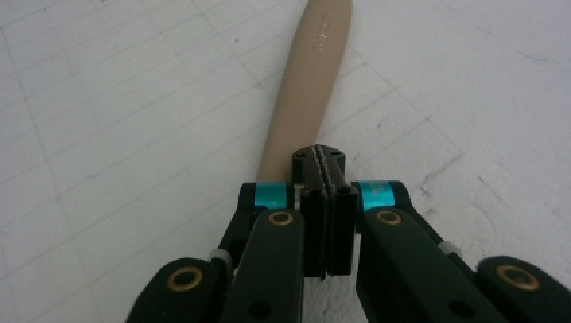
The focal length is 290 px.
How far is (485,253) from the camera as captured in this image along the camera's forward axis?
100 mm

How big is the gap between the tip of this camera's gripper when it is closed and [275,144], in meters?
0.02

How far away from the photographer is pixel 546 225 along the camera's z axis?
10.3cm

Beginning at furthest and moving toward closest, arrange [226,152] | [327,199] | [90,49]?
[90,49] > [226,152] > [327,199]

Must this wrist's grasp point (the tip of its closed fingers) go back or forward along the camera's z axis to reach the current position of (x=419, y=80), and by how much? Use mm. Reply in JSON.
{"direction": "forward", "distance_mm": 20}

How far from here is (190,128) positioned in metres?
0.13

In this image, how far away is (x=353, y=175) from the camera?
114 millimetres

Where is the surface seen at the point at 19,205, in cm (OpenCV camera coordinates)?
(-10.5, 1.7, 11.5)

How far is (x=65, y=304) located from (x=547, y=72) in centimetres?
21.5

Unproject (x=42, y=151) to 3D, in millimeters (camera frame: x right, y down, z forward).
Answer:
(-104, -4, 125)

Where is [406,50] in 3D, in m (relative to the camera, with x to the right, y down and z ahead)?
(0.058, -0.053, 0.140)

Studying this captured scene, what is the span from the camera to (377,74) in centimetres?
13.4

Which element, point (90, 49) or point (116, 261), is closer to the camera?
point (116, 261)

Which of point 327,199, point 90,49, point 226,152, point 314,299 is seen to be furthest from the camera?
point 90,49

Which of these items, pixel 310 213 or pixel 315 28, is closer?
pixel 310 213

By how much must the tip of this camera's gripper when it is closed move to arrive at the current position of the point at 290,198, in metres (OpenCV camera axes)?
(-0.007, 0.004, -0.032)

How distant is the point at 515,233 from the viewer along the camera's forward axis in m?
0.10

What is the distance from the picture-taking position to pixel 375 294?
0.06 meters

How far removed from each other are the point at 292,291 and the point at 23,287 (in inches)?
4.33

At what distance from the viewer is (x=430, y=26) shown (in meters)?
0.14

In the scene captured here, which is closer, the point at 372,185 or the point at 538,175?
the point at 372,185

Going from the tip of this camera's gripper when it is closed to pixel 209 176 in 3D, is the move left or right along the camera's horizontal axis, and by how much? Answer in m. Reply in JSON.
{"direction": "left", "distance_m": 0.039}

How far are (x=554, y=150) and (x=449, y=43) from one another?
0.211ft

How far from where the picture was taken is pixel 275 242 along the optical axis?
2.39 inches

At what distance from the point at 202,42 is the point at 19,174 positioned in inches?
3.89

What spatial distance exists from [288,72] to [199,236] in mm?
70
